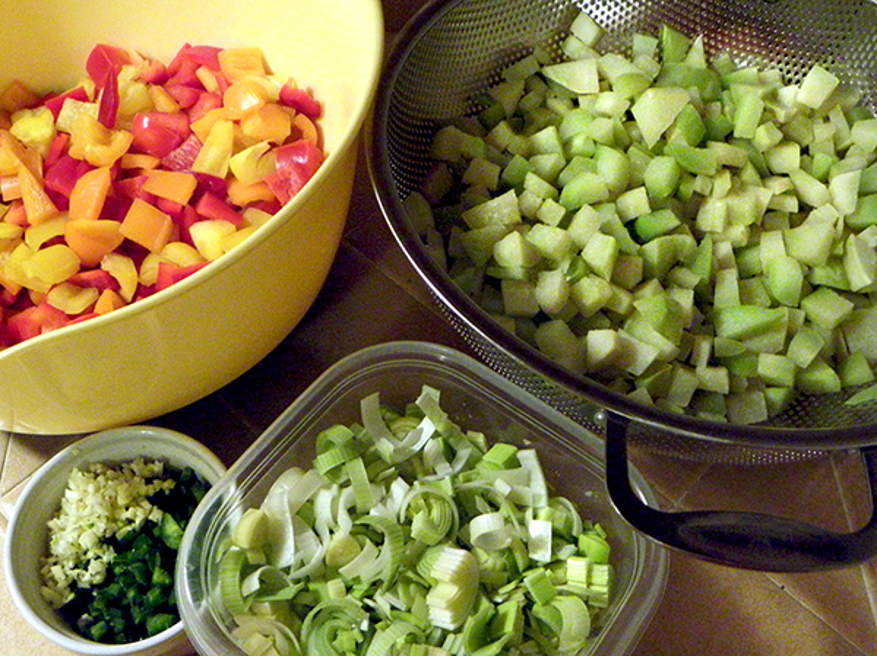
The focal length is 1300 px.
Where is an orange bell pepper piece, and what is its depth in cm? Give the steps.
Position in the image: (35, 197)
Edges: (21, 164), (46, 219)
Size in the image = √((46 - 21)² + (219 - 164)²) = 60 px
Actual size ≈ 2.4 cm
Depth = focal length · actual size / size in the image = 1300 · 2.4 / 60 = 52.0 cm
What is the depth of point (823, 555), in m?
0.436
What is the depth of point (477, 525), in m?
0.484
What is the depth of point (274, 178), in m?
0.518
